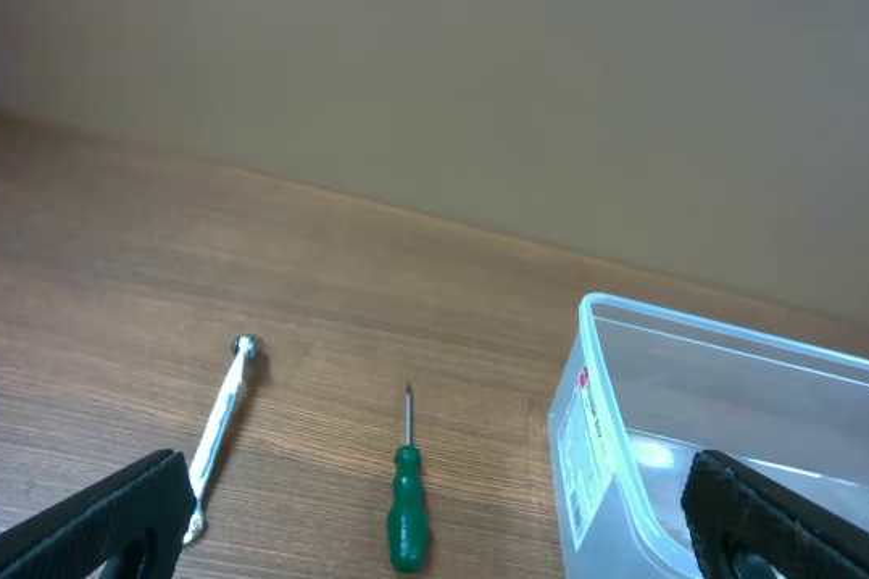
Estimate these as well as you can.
Vertical misalignment, gripper frame, to the screwdriver at pixel <407, 507>: how much and which way? No need to be exact. Write numbers in words.
Down: fourteen centimetres.
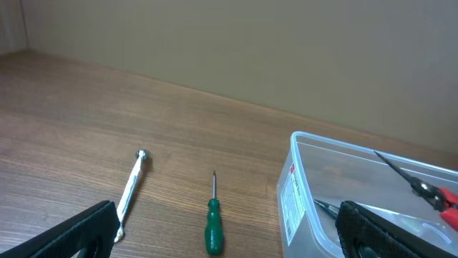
Vertical misalignment, gripper frame, to the green-handled screwdriver at pixel <213, 226>: how much and which way? No need to be exact. Write numbers in words.
Down: fourteen centimetres.
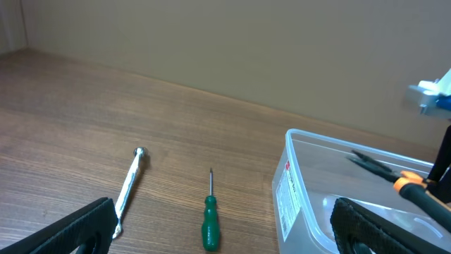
Vertical misalignment, gripper frame, to the green screwdriver at pixel <210, 220>: how much and which way? No need to be exact. Write numbers in words.
Down: fourteen centimetres.
